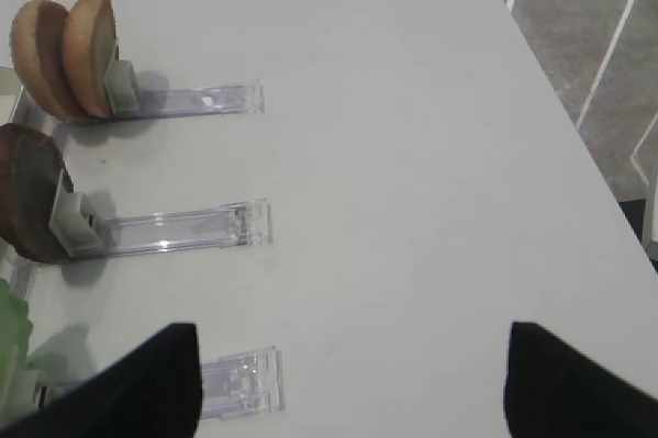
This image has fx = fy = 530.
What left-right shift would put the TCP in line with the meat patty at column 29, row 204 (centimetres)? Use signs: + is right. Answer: -17.2
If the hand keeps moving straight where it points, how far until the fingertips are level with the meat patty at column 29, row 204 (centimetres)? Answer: 17.3
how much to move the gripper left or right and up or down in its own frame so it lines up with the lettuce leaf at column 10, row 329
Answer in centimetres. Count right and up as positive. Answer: -16.0, -6.1
